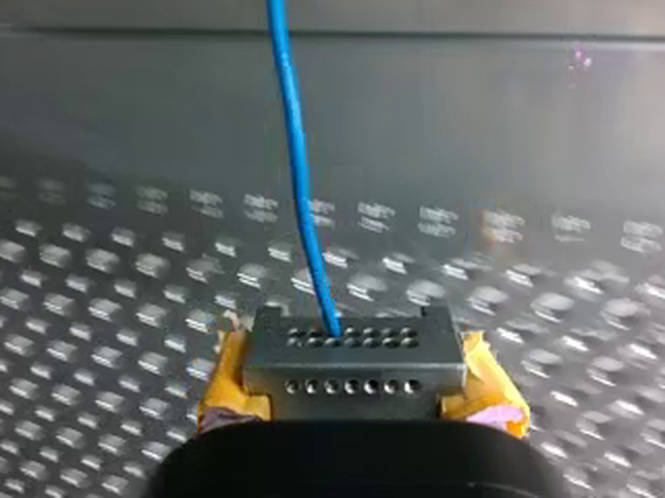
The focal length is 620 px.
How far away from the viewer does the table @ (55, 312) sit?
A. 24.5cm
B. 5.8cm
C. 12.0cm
A.
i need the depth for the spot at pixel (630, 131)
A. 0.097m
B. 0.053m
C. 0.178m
C.
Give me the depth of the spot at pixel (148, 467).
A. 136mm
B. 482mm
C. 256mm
C.
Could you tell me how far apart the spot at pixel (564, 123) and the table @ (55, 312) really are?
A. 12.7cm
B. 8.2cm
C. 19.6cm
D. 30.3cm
C.
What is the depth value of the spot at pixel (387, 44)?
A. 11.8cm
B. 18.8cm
B.
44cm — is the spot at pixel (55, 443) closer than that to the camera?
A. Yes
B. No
A.
